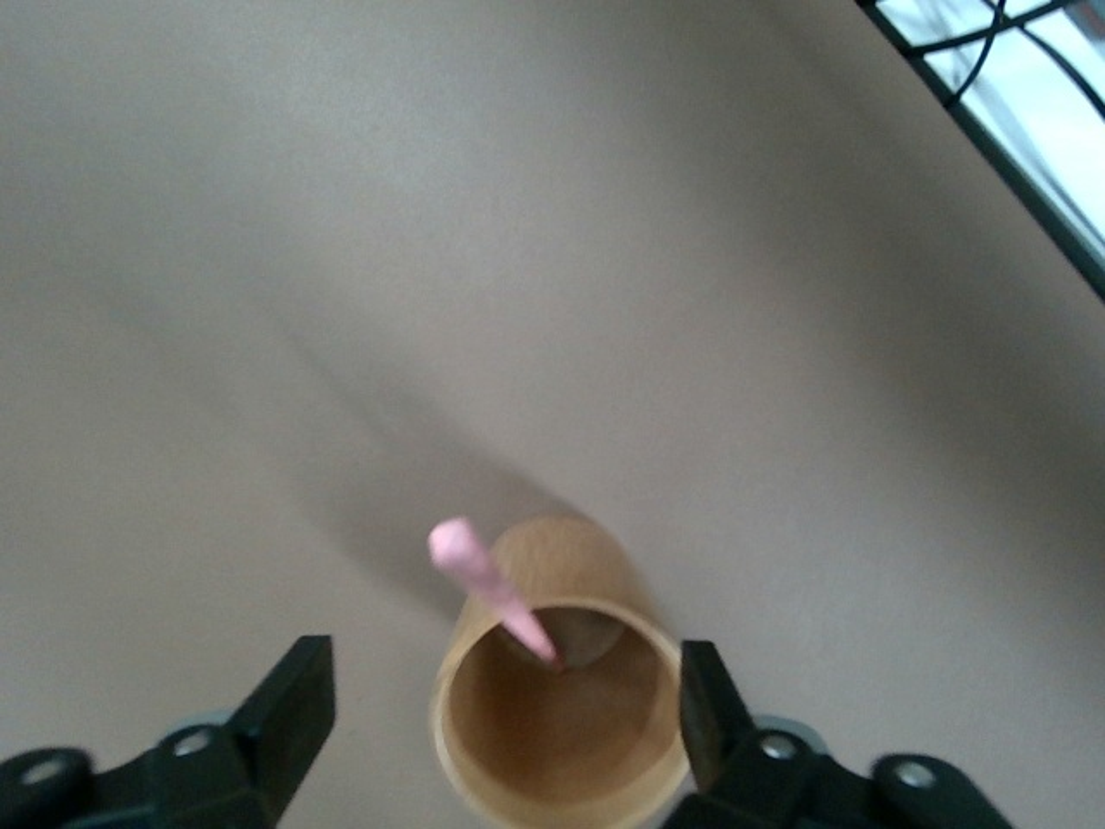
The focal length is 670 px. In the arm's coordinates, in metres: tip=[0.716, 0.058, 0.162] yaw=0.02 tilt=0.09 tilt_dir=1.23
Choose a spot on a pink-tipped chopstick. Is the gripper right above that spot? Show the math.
Pink-tipped chopstick: pixel (492, 593)
Spot straight below the gripper: (517, 589)
Offset right in the image ~ -0.004 m
Offset up in the image ~ 0.022 m
Image right, in the arm's axes = (cos(yaw), sin(yaw)) = (cos(0.02), sin(0.02)) = (1.000, 0.020)
Image up, in the arm's axes = (-sin(yaw), cos(yaw)) = (-0.020, 1.000)
Move = offset right * image right + offset up * image up = -0.004 * (1.000, 0.020) + 0.022 * (-0.020, 1.000) = (-0.004, 0.022) m
New position = tip + move = (0.716, 0.058) + (-0.004, 0.022) = (0.712, 0.080) m
Distance to move = sqrt((-0.004)**2 + 0.022**2) = 0.022 m
Lined up (within 0.02 m)? 0.022 >= 0.02, so no
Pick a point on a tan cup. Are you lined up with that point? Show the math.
Tan cup: pixel (556, 734)
Spot straight below the gripper: (517, 589)
Offset right in the image ~ 0.014 m
Offset up in the image ~ -0.067 m
Image right, in the arm's axes = (cos(yaw), sin(yaw)) = (cos(0.02), sin(0.02)) = (1.000, 0.020)
Image up, in the arm's axes = (-sin(yaw), cos(yaw)) = (-0.020, 1.000)
Move = offset right * image right + offset up * image up = 0.014 * (1.000, 0.020) + (-0.067) * (-0.020, 1.000) = (0.015, -0.067) m
New position = tip + move = (0.716, 0.058) + (0.015, -0.067) = (0.731, -0.009) m
Distance to move = sqrt(0.015**2 + (-0.067)**2) = 0.069 m
Lined up (within 0.02 m)? 0.069 >= 0.02, so no
